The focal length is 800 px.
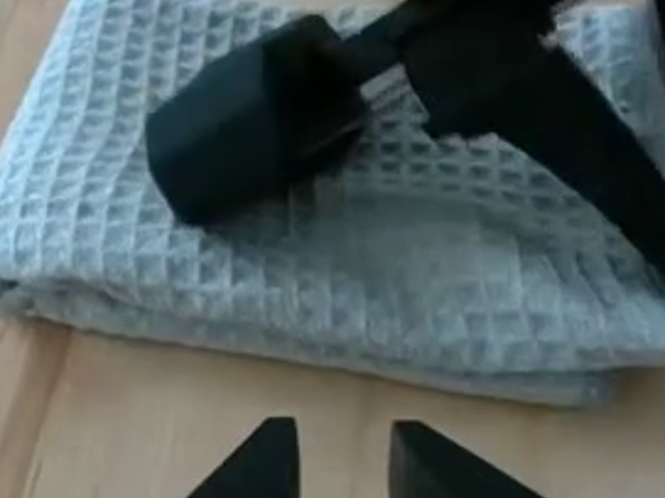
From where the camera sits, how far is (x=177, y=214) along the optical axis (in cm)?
19.4

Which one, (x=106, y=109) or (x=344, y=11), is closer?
(x=106, y=109)

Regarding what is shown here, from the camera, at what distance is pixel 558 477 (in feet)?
0.605

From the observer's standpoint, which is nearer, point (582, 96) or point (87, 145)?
point (582, 96)

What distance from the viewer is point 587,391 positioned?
0.619 ft

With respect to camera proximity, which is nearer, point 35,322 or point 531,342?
point 531,342

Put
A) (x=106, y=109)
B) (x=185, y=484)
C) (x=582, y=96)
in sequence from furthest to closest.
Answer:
(x=106, y=109), (x=185, y=484), (x=582, y=96)

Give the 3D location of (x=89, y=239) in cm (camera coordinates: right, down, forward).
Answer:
(-6.0, -0.2, 19.2)

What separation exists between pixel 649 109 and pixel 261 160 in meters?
0.101

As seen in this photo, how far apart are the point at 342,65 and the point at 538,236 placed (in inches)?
2.38

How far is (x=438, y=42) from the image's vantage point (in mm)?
155

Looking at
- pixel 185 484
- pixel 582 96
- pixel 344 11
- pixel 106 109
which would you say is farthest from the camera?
pixel 344 11

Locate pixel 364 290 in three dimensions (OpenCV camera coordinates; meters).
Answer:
(0.007, 0.010, 0.188)

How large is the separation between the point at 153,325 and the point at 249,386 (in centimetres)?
2.9

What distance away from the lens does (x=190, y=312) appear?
191 mm

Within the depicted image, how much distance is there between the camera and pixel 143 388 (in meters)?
0.199

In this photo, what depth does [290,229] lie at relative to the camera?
199 millimetres

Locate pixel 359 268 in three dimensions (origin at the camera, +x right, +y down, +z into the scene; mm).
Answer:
(6, 5, 192)

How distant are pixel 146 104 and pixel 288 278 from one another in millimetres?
71

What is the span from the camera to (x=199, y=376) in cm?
20.1

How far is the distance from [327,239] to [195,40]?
0.083m

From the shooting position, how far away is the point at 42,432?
0.192 metres

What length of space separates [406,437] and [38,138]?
0.157m
